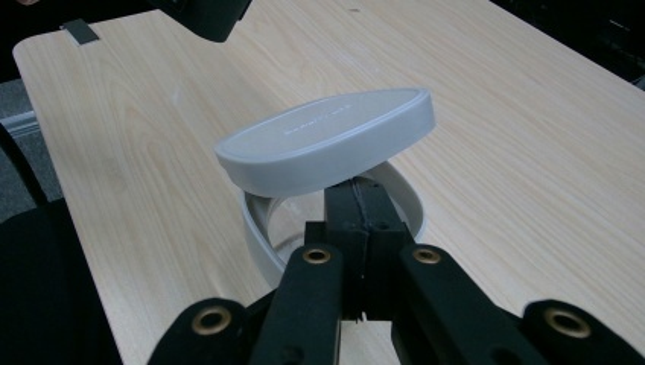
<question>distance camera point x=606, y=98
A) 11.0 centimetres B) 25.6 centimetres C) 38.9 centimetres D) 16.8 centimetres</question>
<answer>C) 38.9 centimetres</answer>
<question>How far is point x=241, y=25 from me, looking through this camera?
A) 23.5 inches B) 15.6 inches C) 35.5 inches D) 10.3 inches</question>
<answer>B) 15.6 inches</answer>
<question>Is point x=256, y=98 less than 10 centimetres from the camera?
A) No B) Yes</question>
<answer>A) No</answer>
